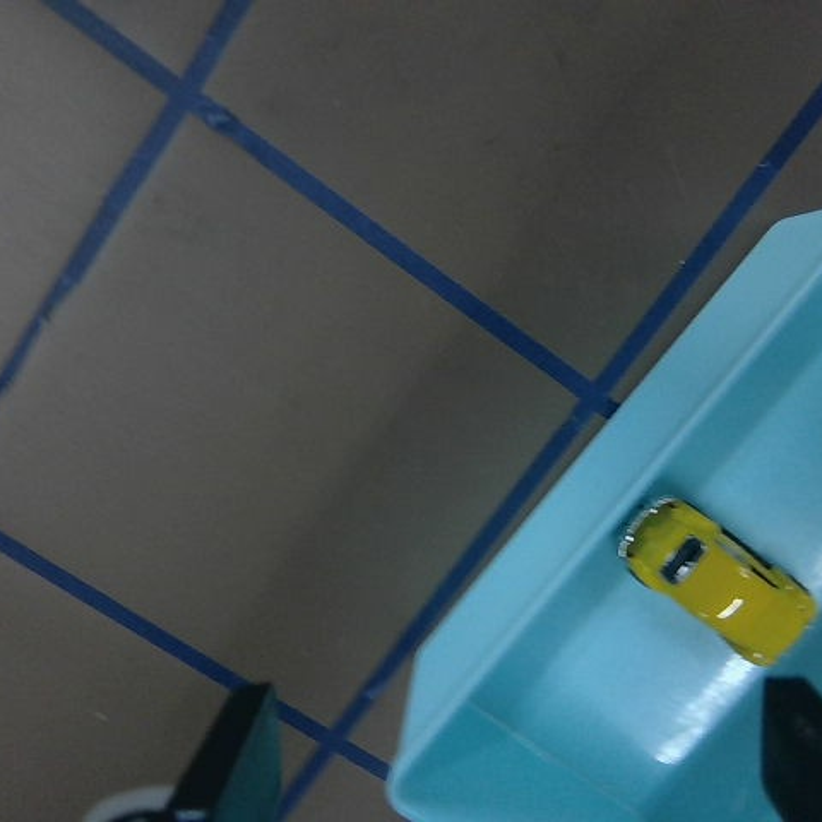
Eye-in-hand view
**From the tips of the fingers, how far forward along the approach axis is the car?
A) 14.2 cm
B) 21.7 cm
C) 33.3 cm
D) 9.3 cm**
B

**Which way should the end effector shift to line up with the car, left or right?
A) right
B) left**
A

